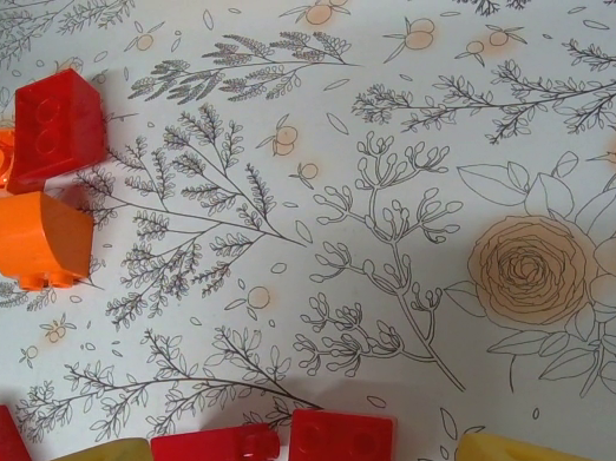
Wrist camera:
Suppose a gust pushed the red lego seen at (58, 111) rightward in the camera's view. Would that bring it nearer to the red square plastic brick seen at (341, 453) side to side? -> Yes.
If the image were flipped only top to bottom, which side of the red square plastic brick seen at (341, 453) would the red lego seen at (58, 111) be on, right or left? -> Left.
